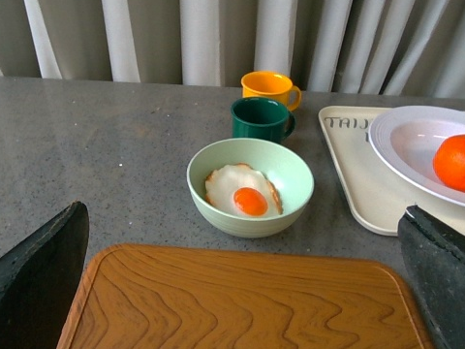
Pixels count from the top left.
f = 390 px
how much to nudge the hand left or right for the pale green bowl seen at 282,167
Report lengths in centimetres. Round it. right by 8
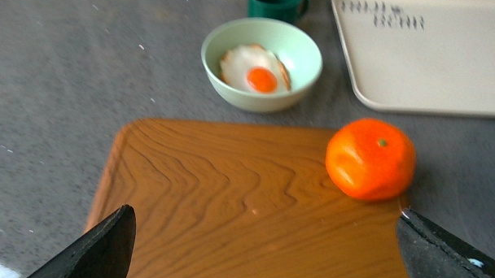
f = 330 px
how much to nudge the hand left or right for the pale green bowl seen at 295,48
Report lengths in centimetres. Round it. right by 7
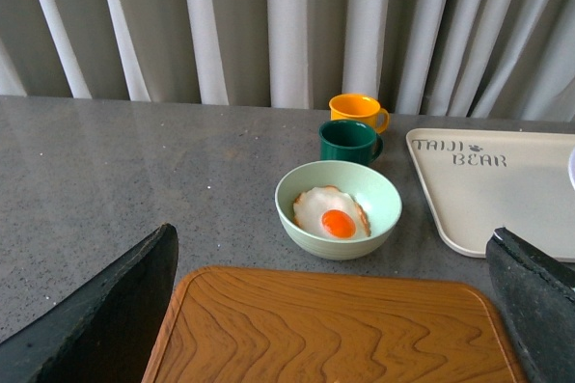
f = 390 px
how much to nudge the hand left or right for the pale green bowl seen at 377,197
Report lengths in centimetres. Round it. right by 8
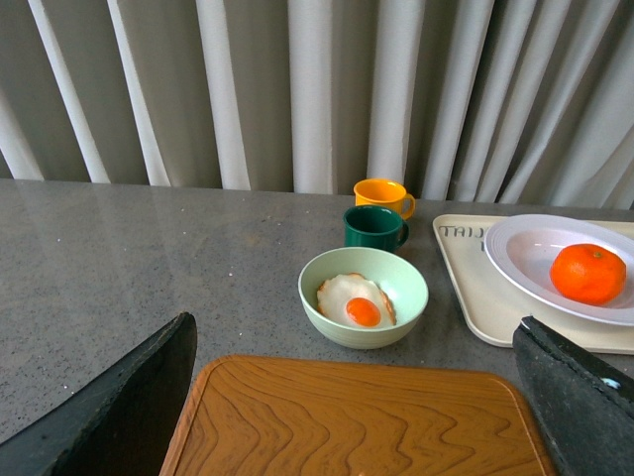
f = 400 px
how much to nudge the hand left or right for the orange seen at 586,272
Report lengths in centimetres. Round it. right by 29
